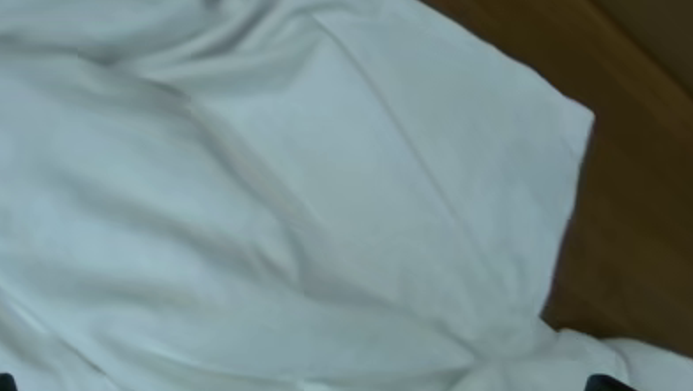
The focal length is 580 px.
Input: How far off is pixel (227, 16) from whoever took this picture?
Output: 334 millimeters.
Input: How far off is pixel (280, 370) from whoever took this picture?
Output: 283 millimeters.
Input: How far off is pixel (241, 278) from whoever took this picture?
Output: 258 millimeters.
